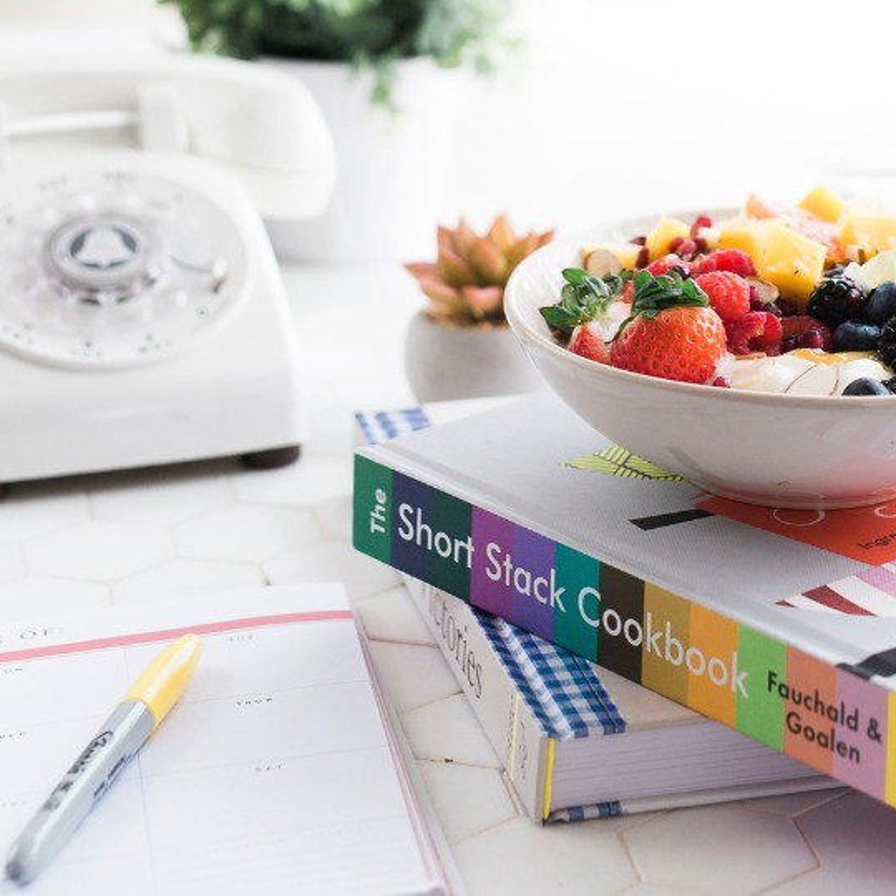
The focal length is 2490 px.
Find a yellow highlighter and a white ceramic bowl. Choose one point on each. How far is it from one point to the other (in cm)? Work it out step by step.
Yellow highlighter: at (103, 757), depth ≈ 69.9 cm
White ceramic bowl: at (793, 427), depth ≈ 69.9 cm
Difference in the image plane ≈ 21.5 cm
Depth difference = 69.9 - 69.9 = 0.0 cm
Distance = sqrt(difference in the image plane^2 + depth difference^2) = sqrt(21.5^2 + 0.0^2) = 21.5 cm
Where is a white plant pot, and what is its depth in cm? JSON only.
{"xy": [377, 163], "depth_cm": 125.9}
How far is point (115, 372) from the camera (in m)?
0.957
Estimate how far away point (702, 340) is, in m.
0.715
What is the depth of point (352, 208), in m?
1.245
